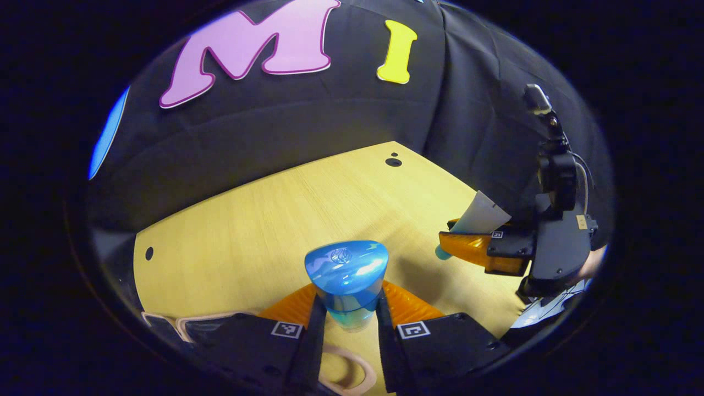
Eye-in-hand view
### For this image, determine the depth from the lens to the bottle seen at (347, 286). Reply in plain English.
I'd say 7.8 cm.

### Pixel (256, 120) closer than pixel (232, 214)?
Yes.

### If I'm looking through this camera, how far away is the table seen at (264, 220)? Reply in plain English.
That's 36.6 cm.

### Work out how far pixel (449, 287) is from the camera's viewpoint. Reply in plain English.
26.1 cm or so.

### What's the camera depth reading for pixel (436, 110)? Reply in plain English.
Approximately 66.6 cm.

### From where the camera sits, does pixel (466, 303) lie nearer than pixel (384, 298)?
No.

